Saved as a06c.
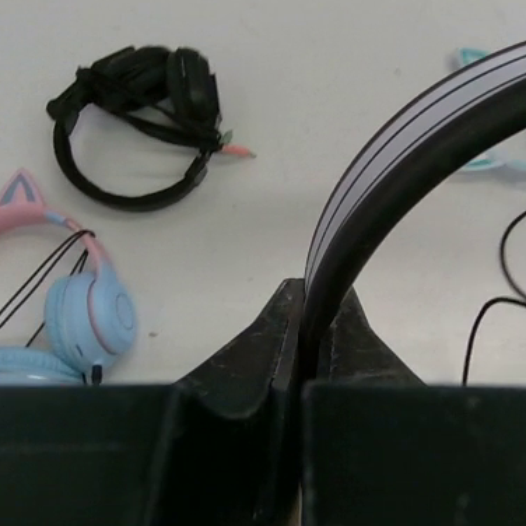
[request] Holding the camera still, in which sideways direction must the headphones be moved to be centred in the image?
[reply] Right.
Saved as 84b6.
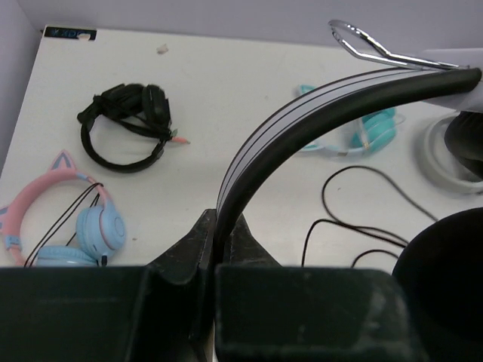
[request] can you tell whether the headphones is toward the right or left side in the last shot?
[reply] Left.
